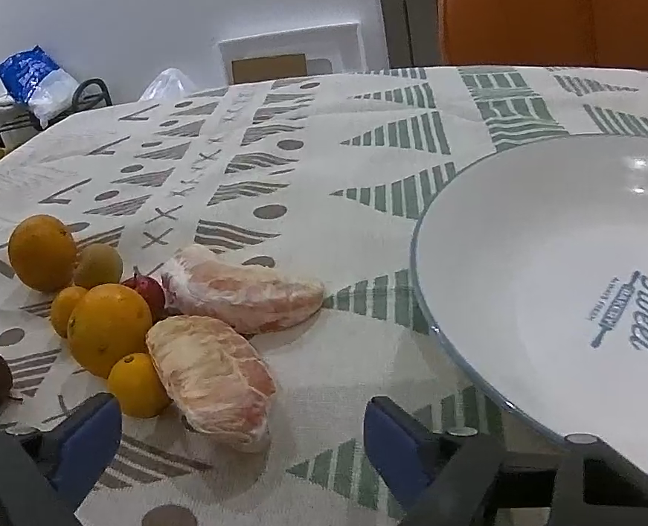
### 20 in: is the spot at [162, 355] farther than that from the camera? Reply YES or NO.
NO.

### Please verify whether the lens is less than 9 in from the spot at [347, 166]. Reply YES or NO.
NO.

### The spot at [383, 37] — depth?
62.0 in.

